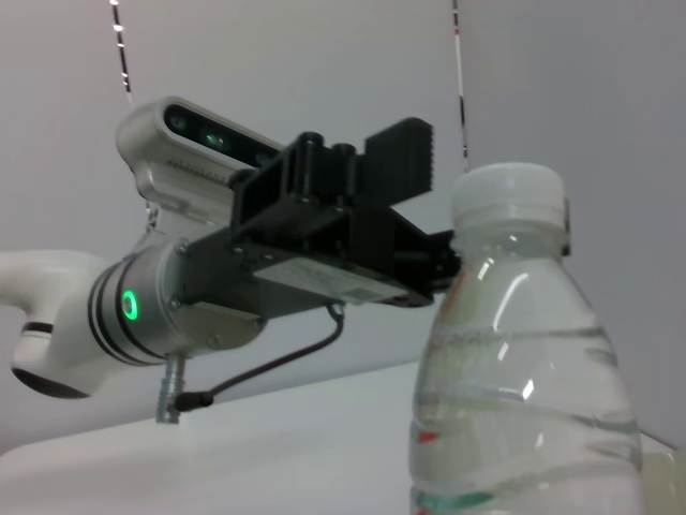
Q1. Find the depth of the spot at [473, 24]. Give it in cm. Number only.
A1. 79.6

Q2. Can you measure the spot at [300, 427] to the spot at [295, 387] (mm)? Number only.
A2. 120

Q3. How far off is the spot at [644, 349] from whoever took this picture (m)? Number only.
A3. 0.604

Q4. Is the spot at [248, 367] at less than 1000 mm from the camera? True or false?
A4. True.

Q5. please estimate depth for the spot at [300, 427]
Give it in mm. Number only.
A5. 706

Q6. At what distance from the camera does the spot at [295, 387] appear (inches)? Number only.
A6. 32.4

